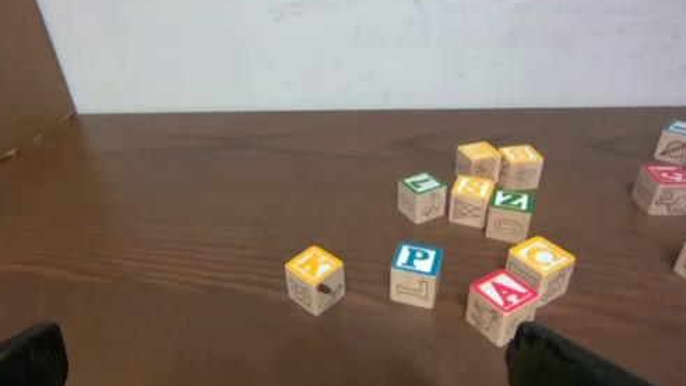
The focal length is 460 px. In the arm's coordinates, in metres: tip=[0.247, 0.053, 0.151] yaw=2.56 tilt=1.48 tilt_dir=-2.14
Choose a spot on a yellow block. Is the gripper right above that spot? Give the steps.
Yellow block: at (315, 263)
Going straight down, the gripper lands: below the image
Offset right in the image ≈ 0.009 m
Offset up in the image ≈ 0.179 m
Image right, in the arm's axes = (cos(yaw), sin(yaw)) = (cos(2.56), sin(2.56)) = (-0.836, 0.549)
Image up, in the arm's axes = (-sin(yaw), cos(yaw)) = (-0.549, -0.836)
Move = offset right × image right + offset up × image up = 0.009 × (-0.836, 0.549) + 0.179 × (-0.549, -0.836) = (-0.106, -0.145) m
Target = tip + move = (0.247, 0.053) + (-0.106, -0.145) = (0.141, -0.092) m
Length of the move = √((-0.106)² + (-0.145)²) = 0.180 m
Lined up (within 0.02 m)? 0.180 ≥ 0.02, so no
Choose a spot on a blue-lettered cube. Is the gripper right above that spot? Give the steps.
Blue-lettered cube: at (417, 258)
Going straight down, the gripper lands: below the image
Offset right in the image ≈ 0.078 m
Offset up in the image ≈ 0.176 m
Image right, in the arm's axes = (cos(yaw), sin(yaw)) = (cos(2.56), sin(2.56)) = (-0.836, 0.549)
Image up, in the arm's axes = (-sin(yaw), cos(yaw)) = (-0.549, -0.836)
Move = offset right × image right + offset up × image up = 0.078 × (-0.836, 0.549) + 0.176 × (-0.549, -0.836) = (-0.162, -0.104) m
Target = tip + move = (0.247, 0.053) + (-0.162, -0.104) = (0.085, -0.051) m
Length of the move = √((-0.162)² + (-0.104)²) = 0.193 m
Lined up (within 0.02 m)? 0.193 ≥ 0.02, so no
